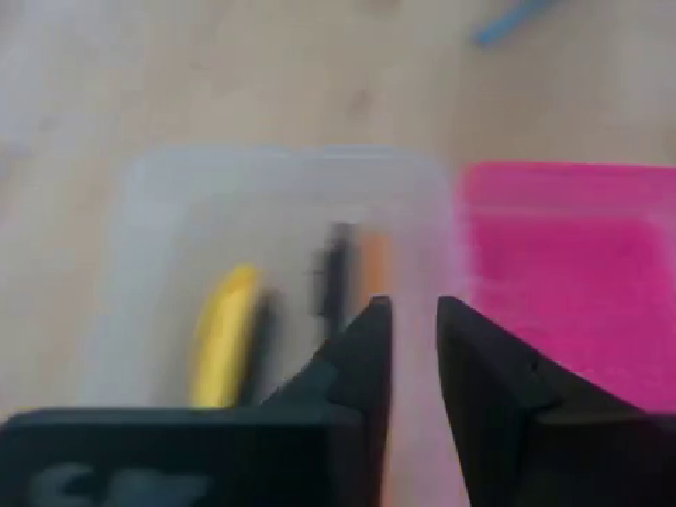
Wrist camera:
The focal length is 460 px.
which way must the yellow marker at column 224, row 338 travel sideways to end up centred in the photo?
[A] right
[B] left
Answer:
A
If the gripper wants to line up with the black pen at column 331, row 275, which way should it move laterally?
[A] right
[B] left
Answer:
B
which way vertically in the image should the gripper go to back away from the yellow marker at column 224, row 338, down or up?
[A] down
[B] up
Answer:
B
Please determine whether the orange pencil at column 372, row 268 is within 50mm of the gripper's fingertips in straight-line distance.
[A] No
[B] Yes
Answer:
A
